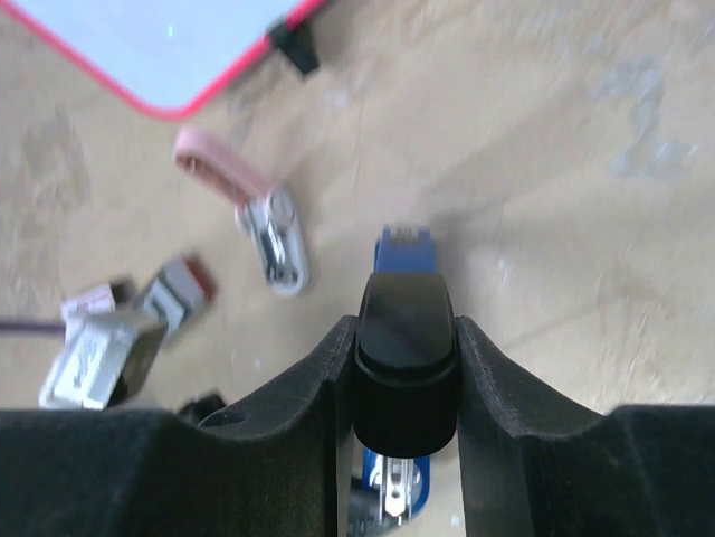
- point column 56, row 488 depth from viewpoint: 3.3 centimetres
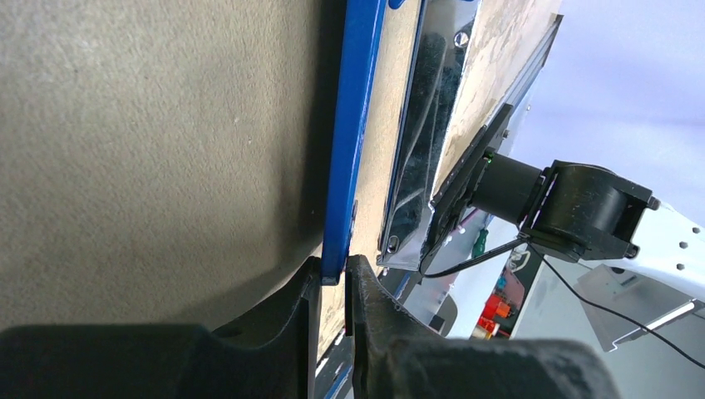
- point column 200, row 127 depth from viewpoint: 8.0 centimetres
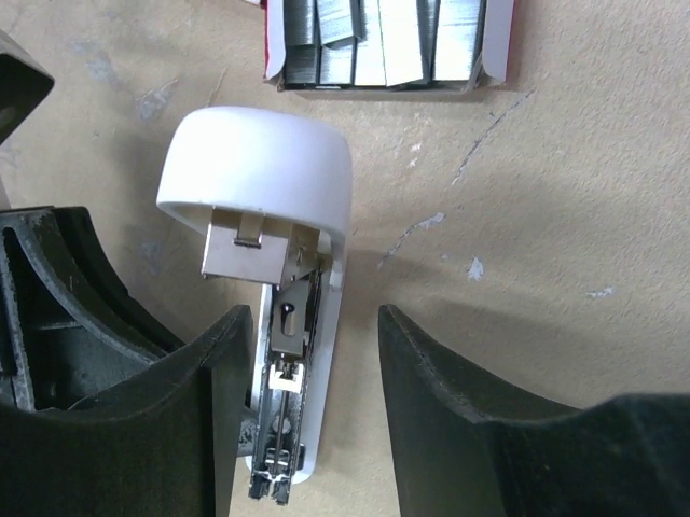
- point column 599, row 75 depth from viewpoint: 13.5 centimetres
